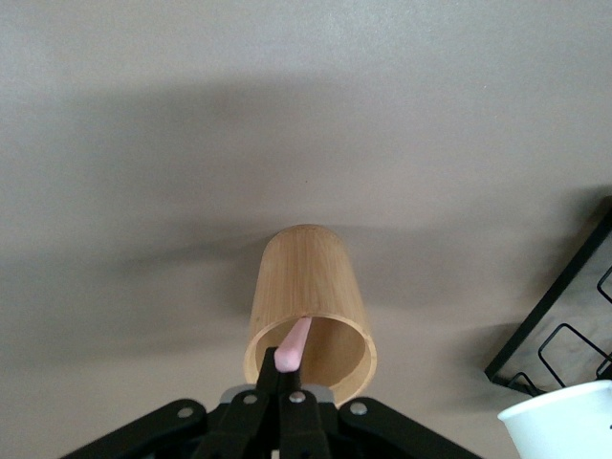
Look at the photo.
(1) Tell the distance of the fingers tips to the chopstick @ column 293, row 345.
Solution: About 1.3 cm.
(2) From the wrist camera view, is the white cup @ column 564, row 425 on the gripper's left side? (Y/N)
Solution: N.
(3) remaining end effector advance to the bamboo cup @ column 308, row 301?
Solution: About 6.0 cm.
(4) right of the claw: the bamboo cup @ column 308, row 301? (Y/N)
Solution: Y.
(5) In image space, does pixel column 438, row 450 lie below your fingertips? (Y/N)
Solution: Y.
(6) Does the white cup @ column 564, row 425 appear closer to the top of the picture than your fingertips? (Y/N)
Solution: N.
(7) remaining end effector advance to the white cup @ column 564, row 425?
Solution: About 9.9 cm.
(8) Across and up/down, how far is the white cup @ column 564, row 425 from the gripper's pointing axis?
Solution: Right by 20.4 cm and down by 9.8 cm.
